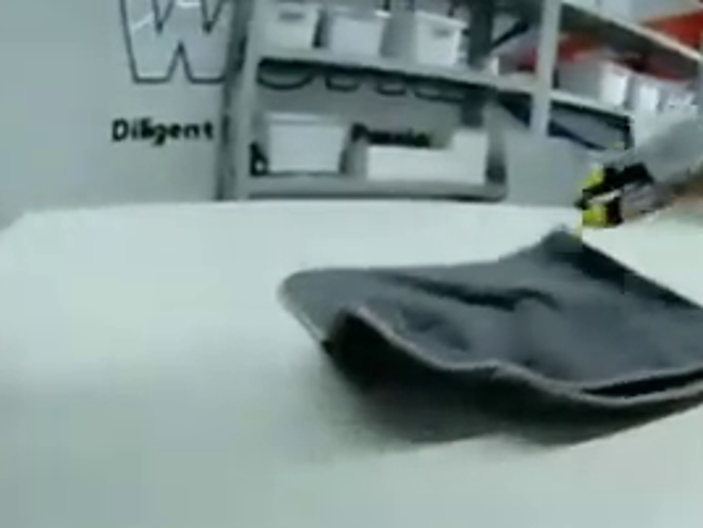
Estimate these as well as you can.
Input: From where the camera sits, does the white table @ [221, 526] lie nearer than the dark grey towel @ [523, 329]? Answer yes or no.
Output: yes
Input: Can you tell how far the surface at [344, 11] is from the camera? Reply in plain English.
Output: Around 94.8 inches.
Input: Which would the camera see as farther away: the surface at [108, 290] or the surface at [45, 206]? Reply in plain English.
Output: It would be the surface at [45, 206].
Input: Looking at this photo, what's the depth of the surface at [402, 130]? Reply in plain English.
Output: Looks like 125.5 inches.
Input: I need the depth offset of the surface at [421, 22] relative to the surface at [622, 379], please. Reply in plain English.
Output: The surface at [421, 22] is 83.0 inches farther back.
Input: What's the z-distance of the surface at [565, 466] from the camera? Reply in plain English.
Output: About 9.6 inches from the camera.
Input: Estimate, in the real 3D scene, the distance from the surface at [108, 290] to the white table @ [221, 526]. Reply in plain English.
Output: Just about 14.9 inches.
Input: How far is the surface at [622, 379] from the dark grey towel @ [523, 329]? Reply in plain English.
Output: Looks like 3.7 inches.
